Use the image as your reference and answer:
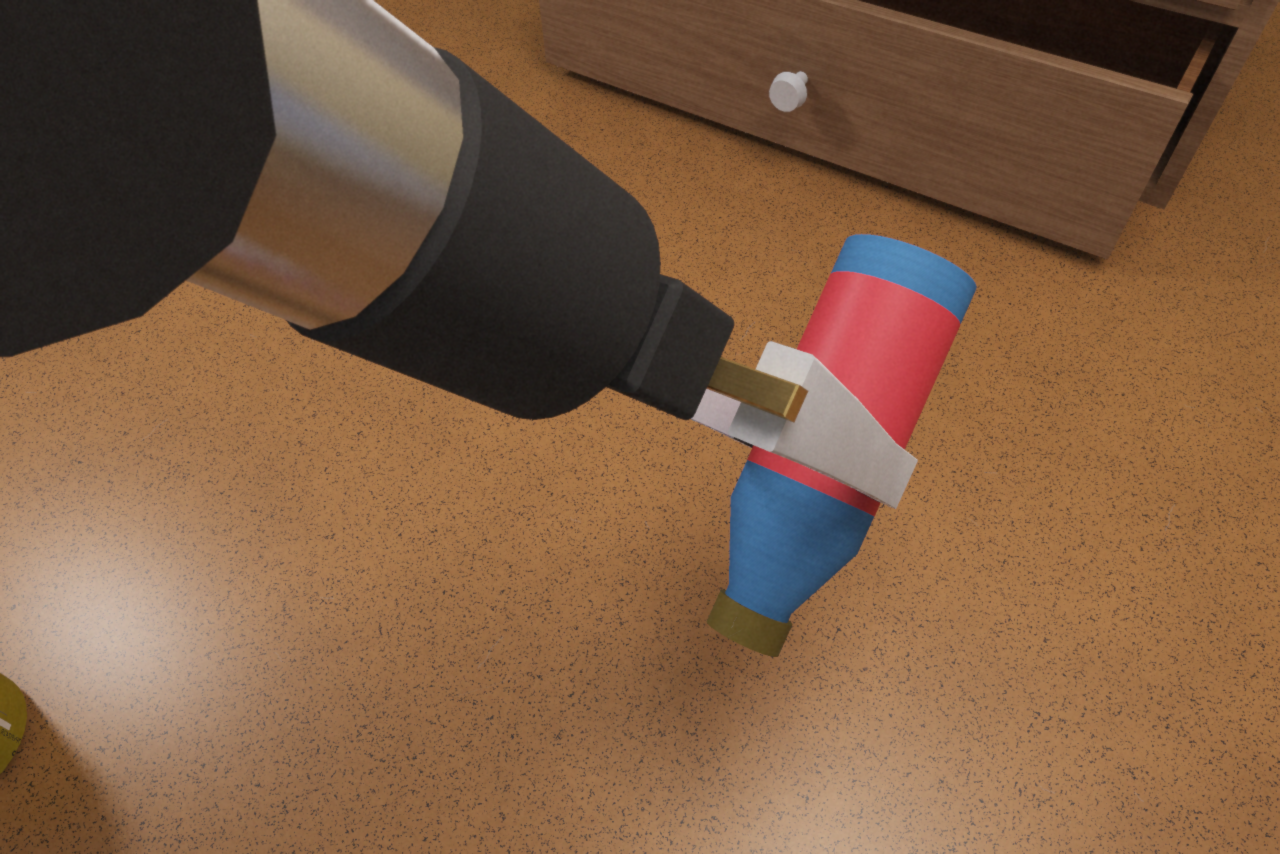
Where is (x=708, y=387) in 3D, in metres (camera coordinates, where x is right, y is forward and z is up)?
(0.017, 0.221, 0.010)

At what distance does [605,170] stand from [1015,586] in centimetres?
44.4

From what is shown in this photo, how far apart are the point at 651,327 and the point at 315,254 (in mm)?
79

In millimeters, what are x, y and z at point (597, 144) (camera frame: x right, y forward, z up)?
(-36, 743, 236)

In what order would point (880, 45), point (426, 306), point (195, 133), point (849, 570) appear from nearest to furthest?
point (195, 133) < point (426, 306) < point (849, 570) < point (880, 45)

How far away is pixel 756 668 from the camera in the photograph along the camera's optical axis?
46.1 cm

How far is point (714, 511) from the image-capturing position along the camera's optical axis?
1.707 ft

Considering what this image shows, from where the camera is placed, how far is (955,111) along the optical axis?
0.610 meters

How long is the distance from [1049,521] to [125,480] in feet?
1.810

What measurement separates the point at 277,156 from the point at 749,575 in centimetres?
23.8

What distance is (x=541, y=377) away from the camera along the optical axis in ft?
0.613

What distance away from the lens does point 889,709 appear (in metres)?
0.447

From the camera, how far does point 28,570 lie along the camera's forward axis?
0.507 meters

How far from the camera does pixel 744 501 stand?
1.072 ft

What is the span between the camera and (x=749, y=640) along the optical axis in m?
0.325

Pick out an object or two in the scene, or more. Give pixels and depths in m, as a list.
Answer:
- bottle [893, 370]: 0.314 m

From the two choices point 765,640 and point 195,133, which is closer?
point 195,133

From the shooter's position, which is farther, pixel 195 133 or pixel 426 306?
pixel 426 306
